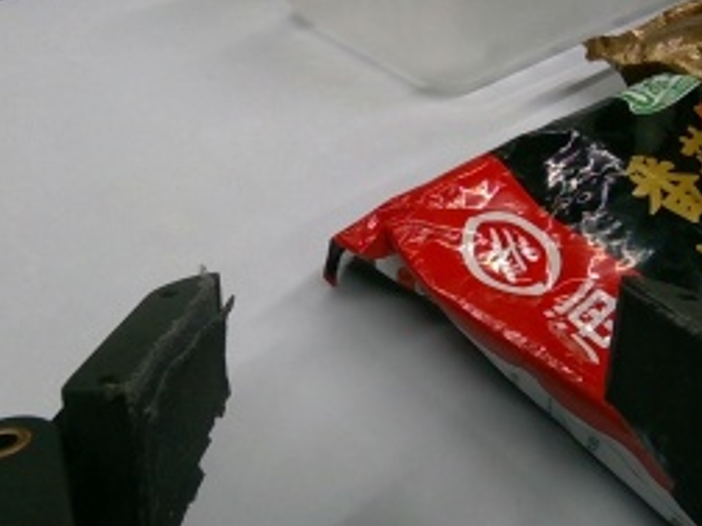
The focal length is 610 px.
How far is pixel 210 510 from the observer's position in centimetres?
13.3

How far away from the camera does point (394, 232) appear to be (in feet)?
0.488

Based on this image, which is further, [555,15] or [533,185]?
[555,15]

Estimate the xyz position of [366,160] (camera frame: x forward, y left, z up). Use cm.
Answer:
(22.8, -0.6, 3.9)

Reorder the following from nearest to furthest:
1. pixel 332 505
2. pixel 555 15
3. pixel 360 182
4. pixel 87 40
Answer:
pixel 332 505 < pixel 360 182 < pixel 555 15 < pixel 87 40

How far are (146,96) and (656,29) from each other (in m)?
0.216

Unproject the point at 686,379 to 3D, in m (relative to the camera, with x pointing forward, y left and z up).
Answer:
(0.076, -0.043, -0.015)

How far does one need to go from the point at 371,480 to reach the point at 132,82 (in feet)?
0.707

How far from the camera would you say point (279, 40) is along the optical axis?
0.992ft

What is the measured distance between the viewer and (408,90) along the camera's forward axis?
0.265m

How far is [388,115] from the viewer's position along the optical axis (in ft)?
0.821

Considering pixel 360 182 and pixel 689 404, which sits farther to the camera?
pixel 360 182

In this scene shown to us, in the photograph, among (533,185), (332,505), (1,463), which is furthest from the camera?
(533,185)

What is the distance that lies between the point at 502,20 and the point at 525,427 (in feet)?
0.561

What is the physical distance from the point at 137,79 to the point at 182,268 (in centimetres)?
13.0

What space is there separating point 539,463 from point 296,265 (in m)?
0.091

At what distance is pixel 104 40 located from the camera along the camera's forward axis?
1.002 feet

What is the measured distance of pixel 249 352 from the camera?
0.541 ft

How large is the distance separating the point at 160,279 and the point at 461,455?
0.338ft

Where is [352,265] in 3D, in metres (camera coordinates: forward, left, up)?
(0.186, -0.001, -0.001)

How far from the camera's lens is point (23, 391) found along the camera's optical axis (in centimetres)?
15.7

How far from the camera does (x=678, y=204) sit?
0.156 meters

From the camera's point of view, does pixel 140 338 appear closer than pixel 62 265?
Yes
